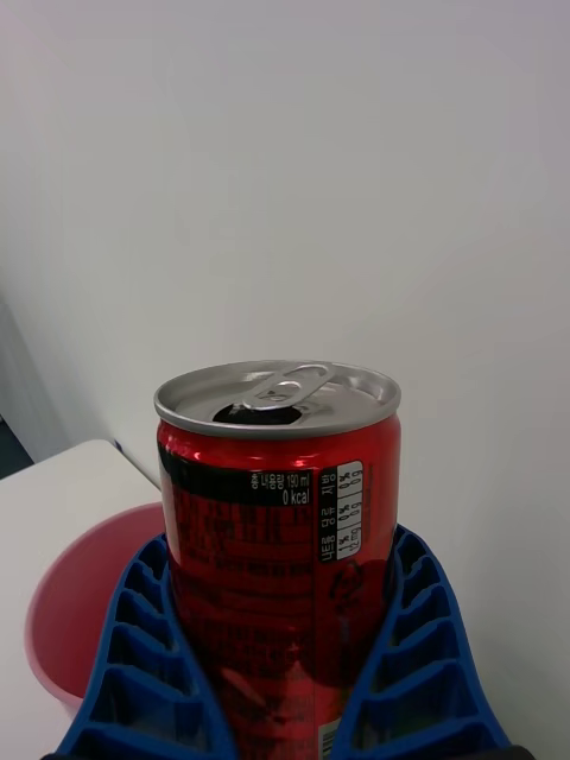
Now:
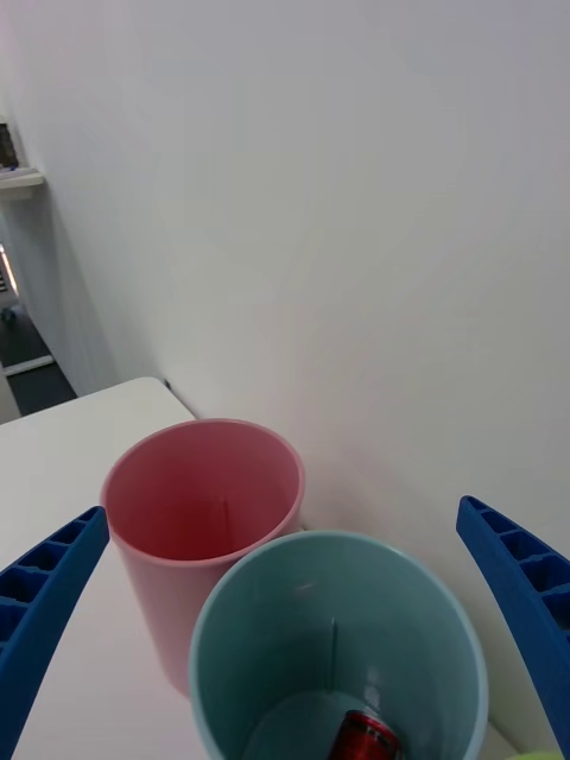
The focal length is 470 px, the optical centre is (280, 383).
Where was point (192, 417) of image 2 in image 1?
[148, 480]
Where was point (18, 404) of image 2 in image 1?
out of view
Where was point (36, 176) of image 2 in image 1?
out of view
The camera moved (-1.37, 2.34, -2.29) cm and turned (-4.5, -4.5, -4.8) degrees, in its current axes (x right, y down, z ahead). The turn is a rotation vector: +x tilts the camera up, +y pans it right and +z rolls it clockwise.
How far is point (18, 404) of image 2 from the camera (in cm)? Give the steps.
In image 1: out of view, so can't triangulate
Estimated depth ≈ 209.4 cm
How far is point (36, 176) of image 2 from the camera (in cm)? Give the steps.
In image 1: out of view, so can't triangulate
Estimated depth ≈ 106.6 cm
